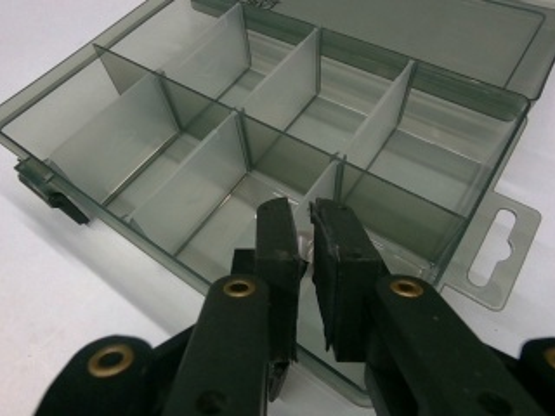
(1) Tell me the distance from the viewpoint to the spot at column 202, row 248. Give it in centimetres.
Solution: 17.0
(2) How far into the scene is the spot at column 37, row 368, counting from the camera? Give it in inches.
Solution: 5.8
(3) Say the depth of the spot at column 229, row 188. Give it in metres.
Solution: 0.180
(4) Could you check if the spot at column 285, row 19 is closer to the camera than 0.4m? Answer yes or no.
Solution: yes
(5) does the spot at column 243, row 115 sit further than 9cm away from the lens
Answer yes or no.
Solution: yes
